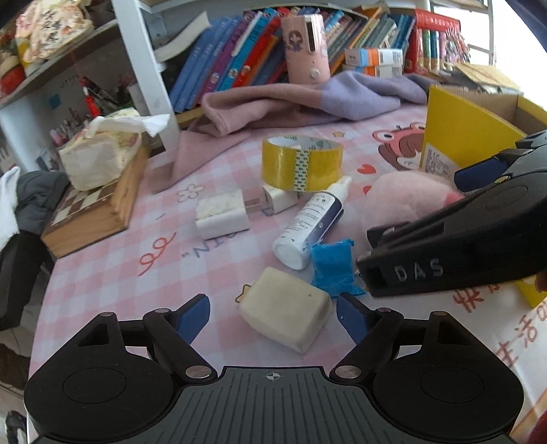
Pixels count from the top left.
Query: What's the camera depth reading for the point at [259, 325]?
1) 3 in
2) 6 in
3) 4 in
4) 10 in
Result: 2)
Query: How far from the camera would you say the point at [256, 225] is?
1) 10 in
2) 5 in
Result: 1)
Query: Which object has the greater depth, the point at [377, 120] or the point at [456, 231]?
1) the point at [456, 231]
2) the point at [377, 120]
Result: 2)
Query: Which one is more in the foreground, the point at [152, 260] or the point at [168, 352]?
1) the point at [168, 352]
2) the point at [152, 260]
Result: 1)
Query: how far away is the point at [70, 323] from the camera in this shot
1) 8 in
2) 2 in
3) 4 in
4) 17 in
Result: 1)
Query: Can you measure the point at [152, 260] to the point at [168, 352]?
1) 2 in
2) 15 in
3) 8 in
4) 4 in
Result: 3)
